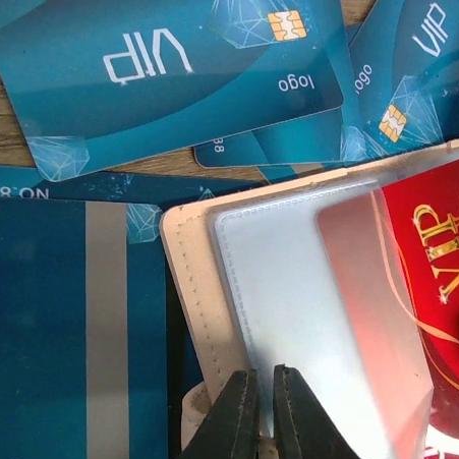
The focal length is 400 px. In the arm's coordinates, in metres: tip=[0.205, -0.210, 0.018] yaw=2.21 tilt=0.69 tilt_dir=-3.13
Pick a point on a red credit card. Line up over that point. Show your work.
Red credit card: at (448, 254)
Going straight down, the gripper lands at: (262, 391)
Error right in the picture ≈ 0.058 m
Error up in the picture ≈ 0.034 m
Picture right, in the arm's axes = (cos(yaw), sin(yaw)) = (cos(2.21), sin(2.21)) = (-0.597, 0.803)
Picture up, in the arm's axes = (-sin(yaw), cos(yaw)) = (-0.803, -0.597)
Move = error right * picture right + error up * picture up = 0.058 * (-0.597, 0.803) + 0.034 * (-0.803, -0.597) = (-0.062, 0.026) m
Target = tip + move = (0.205, -0.210) + (-0.062, 0.026) = (0.143, -0.184) m
Length of the move = sqrt((-0.062)^2 + 0.026^2) = 0.067 m
Already lined up (within 0.02 m)? 0.067 >= 0.02, so no
